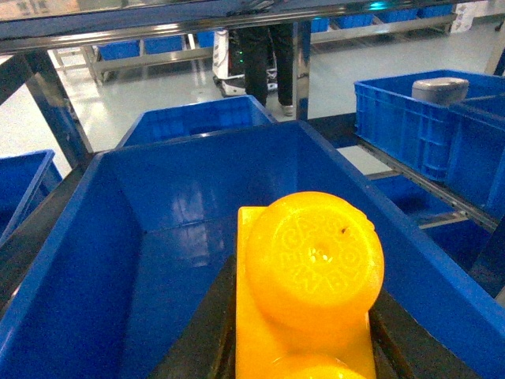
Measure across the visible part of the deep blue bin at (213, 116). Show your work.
Actual size ≈ 32.5 cm
Edges: (129, 130), (264, 108)
Size in the image = √((264 - 129)² + (130 - 108)²) = 137 px
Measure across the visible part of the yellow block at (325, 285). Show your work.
Actual size ≈ 3.2 cm
Edges: (237, 285), (380, 286)
Size in the image = √((380 - 237)² + (286 - 285)²) = 143 px
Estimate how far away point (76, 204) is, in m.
0.39
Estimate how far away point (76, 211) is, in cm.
37.7
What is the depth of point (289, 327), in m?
0.07
